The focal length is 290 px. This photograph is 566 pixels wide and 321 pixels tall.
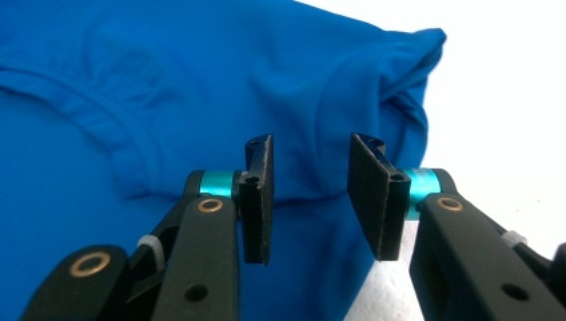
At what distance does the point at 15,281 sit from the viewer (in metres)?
0.10

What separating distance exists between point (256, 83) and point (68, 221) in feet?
0.34

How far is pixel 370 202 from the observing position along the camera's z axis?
82 millimetres

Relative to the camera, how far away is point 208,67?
163 millimetres

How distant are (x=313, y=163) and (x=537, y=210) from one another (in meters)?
0.09

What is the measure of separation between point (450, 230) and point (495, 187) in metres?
0.08

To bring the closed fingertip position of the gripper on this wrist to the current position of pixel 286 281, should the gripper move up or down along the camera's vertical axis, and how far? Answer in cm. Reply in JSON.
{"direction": "down", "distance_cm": 3.3}

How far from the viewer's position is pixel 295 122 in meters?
0.13

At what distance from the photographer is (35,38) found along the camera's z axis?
0.18 m

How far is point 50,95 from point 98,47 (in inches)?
1.60

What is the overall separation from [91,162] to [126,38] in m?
0.09

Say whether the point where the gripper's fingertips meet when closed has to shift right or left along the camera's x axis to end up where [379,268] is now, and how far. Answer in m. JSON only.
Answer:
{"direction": "right", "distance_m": 0.026}

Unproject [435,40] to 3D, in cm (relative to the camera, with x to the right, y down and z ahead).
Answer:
(8.1, -6.3, 15.2)

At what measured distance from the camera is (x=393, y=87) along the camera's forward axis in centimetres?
13.6

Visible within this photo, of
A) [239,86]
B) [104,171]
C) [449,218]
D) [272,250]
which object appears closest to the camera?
[449,218]

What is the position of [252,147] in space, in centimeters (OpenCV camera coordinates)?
(-1.0, -0.4, 9.4)

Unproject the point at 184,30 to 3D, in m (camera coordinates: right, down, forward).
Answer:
(-0.061, -0.081, 0.180)

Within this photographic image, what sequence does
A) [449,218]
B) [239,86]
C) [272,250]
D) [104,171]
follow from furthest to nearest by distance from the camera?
[239,86], [104,171], [272,250], [449,218]

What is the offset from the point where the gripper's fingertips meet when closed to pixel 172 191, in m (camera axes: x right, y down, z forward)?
(-0.053, 0.006, 0.004)

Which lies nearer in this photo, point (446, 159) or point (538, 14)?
point (446, 159)

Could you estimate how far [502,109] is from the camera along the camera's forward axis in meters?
0.14

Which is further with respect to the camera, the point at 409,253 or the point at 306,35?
the point at 306,35

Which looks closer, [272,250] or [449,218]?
[449,218]

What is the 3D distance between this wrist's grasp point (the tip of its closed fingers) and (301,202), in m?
0.01

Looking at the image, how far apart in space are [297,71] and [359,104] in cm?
4.2

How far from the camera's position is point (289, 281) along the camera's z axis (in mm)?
95

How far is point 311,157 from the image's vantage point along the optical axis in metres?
0.12
